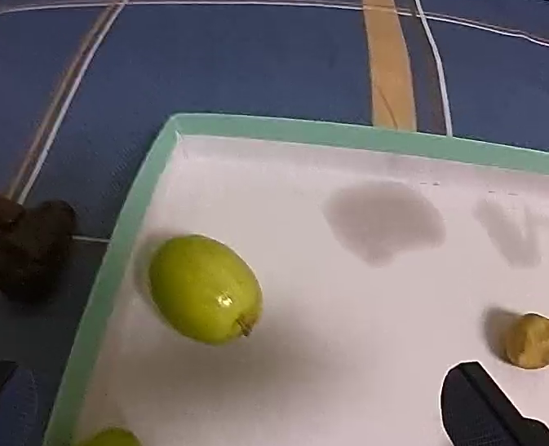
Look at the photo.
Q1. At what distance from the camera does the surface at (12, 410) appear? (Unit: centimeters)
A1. Approximately 8.7 cm.

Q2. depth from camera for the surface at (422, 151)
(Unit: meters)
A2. Approximately 0.243 m.

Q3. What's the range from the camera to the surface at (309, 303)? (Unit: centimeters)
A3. Approximately 21.6 cm.

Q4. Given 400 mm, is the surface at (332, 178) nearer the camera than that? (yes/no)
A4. Yes.

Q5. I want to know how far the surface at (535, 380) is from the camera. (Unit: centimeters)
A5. Approximately 19.1 cm.

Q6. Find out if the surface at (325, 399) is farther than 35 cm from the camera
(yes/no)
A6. No.

